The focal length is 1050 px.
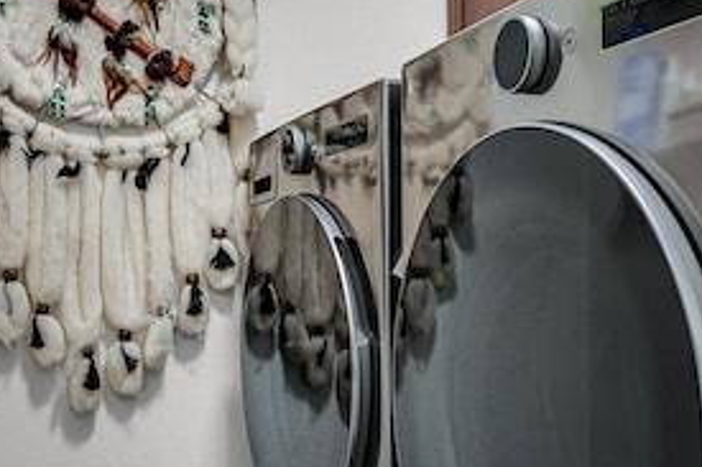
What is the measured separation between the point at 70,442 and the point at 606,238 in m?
1.51

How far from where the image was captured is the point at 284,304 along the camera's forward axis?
188 centimetres

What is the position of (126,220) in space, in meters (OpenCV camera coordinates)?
(-0.47, -0.03, 2.18)

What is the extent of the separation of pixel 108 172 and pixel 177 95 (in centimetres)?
22

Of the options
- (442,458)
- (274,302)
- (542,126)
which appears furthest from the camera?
(274,302)

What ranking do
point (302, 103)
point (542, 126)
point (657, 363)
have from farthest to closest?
point (302, 103)
point (542, 126)
point (657, 363)

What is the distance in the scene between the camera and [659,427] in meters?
0.92

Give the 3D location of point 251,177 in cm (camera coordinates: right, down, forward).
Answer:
(-22, -12, 226)

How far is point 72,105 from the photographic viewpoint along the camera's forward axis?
7.01 feet

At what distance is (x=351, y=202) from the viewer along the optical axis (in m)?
1.67

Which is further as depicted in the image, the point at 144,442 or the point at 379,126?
the point at 144,442

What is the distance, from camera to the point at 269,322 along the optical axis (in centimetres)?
195

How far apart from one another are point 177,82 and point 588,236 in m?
1.39

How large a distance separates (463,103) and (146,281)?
1.10 m

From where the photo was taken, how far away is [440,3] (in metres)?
2.47

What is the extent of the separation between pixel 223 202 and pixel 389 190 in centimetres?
77

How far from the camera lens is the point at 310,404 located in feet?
5.71

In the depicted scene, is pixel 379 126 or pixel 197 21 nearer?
pixel 379 126

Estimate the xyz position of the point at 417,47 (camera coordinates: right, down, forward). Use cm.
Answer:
(15, -43, 245)

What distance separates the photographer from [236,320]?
2281mm

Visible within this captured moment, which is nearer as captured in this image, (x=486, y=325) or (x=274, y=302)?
(x=486, y=325)

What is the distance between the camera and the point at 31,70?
2.11 meters

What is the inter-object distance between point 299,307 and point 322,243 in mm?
163
